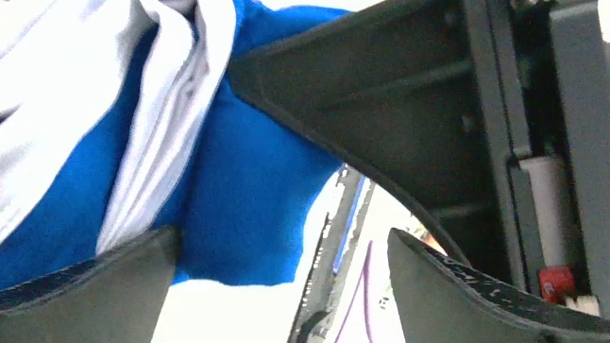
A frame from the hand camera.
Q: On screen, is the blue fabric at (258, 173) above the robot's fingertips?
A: Yes.
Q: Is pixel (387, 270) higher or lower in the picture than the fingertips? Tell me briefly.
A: In the picture, pixel (387, 270) appears lower than the fingertips.
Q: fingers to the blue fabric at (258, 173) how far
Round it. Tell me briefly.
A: 3 cm, roughly.
